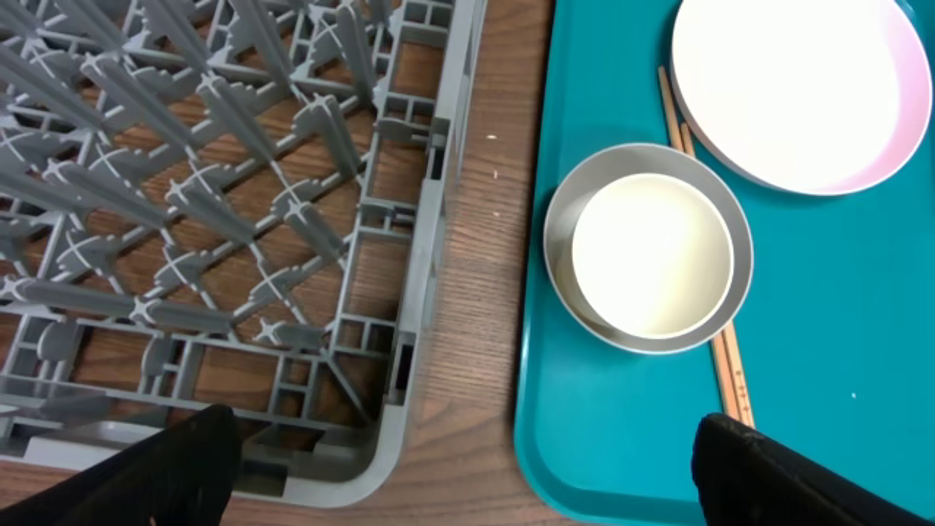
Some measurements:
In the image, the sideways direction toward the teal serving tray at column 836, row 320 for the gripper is right.
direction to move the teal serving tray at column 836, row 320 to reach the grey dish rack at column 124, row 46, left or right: left
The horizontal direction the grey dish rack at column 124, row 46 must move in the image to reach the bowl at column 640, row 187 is right.
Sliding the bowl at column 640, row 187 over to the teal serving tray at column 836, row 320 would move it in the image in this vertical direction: down.
